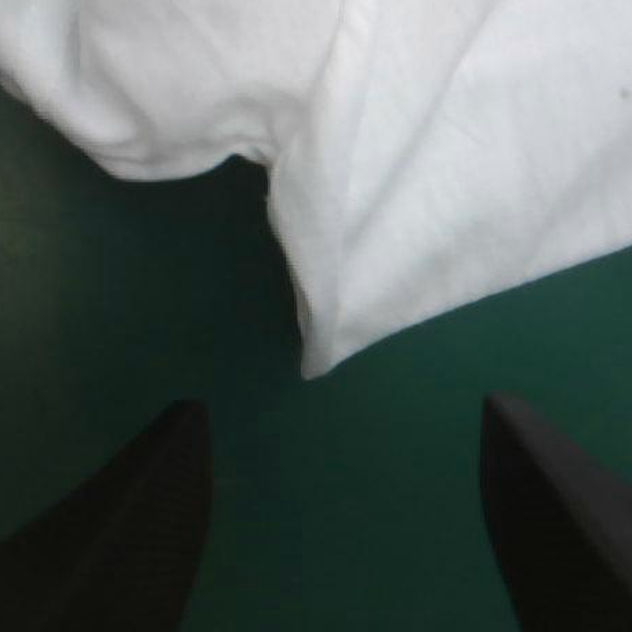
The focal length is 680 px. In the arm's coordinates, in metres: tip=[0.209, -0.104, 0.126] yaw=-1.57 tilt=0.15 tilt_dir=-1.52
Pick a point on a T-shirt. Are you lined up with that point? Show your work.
T-shirt: pixel (526, 148)
Spot straight below the gripper: (319, 341)
Offset right in the picture ≈ 0.050 m
Offset up in the picture ≈ 0.041 m
Picture right, in the arm's axes = (cos(yaw), sin(yaw)) = (cos(-1.57), sin(-1.57)) = (0.001, -1.000)
Picture up, in the arm's axes = (-sin(yaw), cos(yaw)) = (1.000, 0.001)
Move = offset right × picture right + offset up × picture up = 0.050 × (0.001, -1.000) + 0.041 × (1.000, 0.001) = (0.041, -0.050) m
Goal = tip + move = (0.209, -0.104) + (0.041, -0.050) = (0.250, -0.154) m
Length of the move = √(0.041² + (-0.050)²) = 0.065 m
Lined up (within 0.02 m)? 0.065 ≥ 0.02, so no
